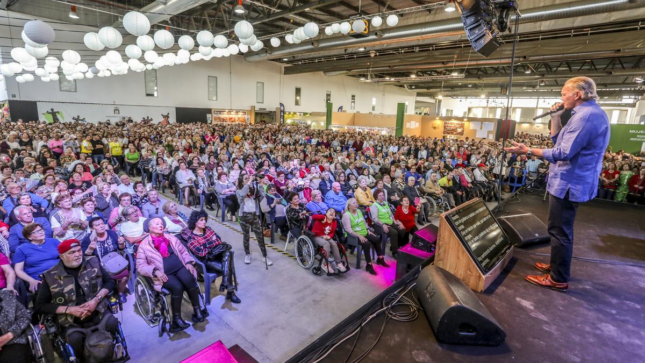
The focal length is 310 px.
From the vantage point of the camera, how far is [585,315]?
2.03 m

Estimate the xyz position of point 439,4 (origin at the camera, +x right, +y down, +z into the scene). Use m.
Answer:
(2.62, -3.94, 6.88)

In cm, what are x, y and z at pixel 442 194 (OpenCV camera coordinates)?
(281, 30, 720)

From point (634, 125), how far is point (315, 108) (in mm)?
19416

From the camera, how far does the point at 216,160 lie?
27.6ft

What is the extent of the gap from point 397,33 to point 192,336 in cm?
934

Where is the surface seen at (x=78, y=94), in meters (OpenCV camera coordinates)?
(-12.09, -4.32, 15.30)

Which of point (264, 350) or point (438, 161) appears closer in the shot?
point (264, 350)

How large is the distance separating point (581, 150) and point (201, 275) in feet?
12.0

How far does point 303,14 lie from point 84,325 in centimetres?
1190

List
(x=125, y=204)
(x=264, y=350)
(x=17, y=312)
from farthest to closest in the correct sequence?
(x=125, y=204) → (x=264, y=350) → (x=17, y=312)

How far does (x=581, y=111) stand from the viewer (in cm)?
204

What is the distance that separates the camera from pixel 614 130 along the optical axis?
13.3 metres

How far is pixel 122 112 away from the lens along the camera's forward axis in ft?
54.7

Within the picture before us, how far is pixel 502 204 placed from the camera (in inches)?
195

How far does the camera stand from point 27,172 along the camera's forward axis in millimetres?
5602

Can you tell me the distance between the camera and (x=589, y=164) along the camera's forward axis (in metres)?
2.07

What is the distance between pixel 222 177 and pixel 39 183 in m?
2.93

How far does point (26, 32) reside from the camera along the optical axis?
4.43m

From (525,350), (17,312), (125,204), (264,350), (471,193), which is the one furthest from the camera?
(471,193)

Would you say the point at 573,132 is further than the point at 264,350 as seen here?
No

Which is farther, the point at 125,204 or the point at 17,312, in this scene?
the point at 125,204

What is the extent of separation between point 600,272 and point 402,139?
1321 cm
